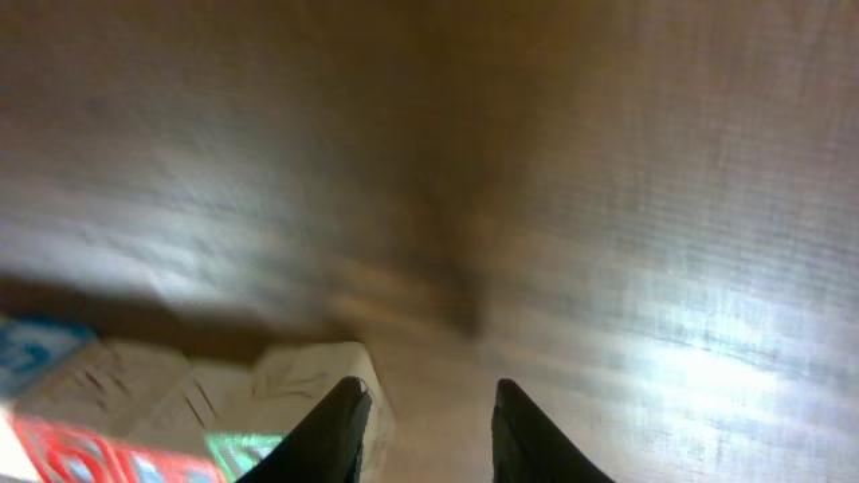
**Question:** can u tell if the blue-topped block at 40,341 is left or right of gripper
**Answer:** My answer: left.

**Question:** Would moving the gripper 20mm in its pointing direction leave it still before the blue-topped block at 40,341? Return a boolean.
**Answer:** true

